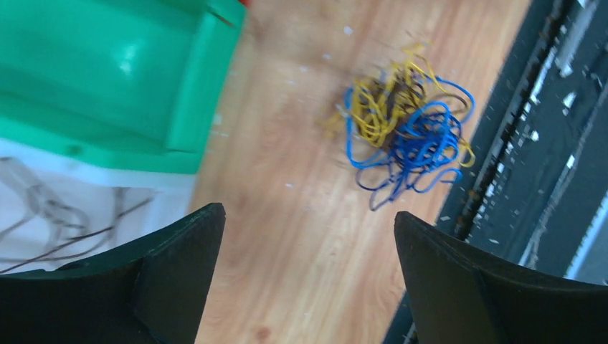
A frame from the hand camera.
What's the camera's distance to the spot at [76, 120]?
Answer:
209 mm
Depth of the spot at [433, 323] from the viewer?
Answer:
100 mm
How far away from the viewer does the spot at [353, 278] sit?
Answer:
286 mm
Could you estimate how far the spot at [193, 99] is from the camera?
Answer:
202 mm
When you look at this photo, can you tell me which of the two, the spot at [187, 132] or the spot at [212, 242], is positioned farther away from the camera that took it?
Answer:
the spot at [187, 132]
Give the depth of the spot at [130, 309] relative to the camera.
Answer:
74 mm
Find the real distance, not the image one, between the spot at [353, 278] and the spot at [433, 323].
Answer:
192 mm
